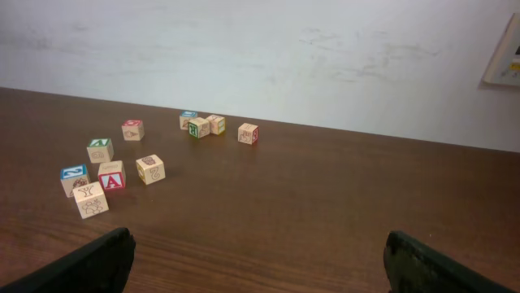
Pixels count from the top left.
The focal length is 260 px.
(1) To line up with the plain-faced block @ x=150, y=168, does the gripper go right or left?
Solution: left
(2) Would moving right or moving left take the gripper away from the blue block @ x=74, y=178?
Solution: right
